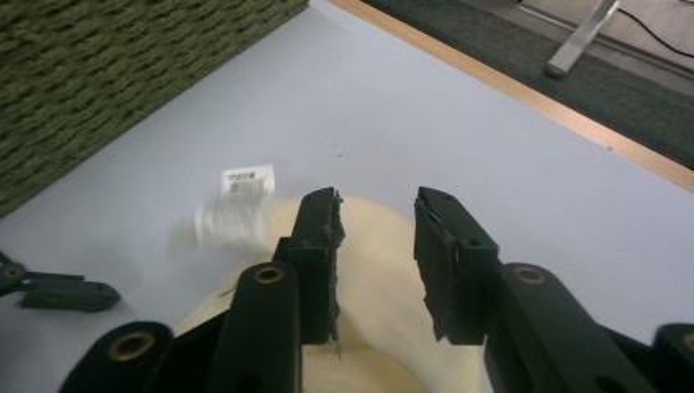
How far away does the cloth at (369, 277) sit from the point where this was shot? Report lengths in cm.
21.2 centimetres
How far away does the white tag at (238, 210) sit from the point where this was shot? Report lengths in cm.
23.2 centimetres
How far away does the point at (630, 311) sit from the point where this was shot? Report lengths in cm.
20.3 centimetres
How far away does the woven green basket at (123, 74) sit from the point where this was shot? Report lengths in cm.
23.6 centimetres
How far away does the point at (536, 176) sit from the point where this was shot? Report lengths in cm.
24.7 centimetres
How far away does the point at (675, 310) sit from the point where this was shot? Report lengths in cm.
20.4 centimetres
What's the as-the-crow-flies distance from the white tag at (238, 210) to the woven green basket at (123, 74)? Report lengths in cm.
12.0 centimetres
